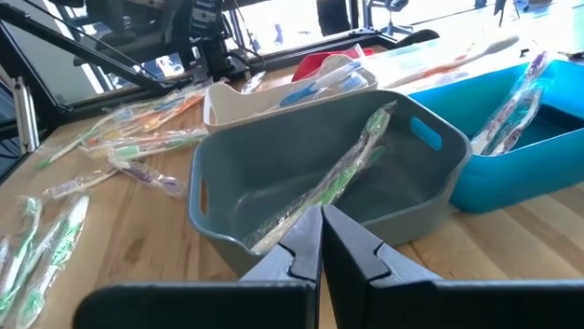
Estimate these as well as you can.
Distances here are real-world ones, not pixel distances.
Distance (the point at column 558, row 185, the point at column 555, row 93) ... 13.3 cm
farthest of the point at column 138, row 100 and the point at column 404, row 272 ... The point at column 138, row 100
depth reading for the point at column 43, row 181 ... 44.4 cm
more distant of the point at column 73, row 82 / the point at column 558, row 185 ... The point at column 73, row 82
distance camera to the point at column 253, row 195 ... 32.0 cm
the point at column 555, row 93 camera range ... 32.1 cm
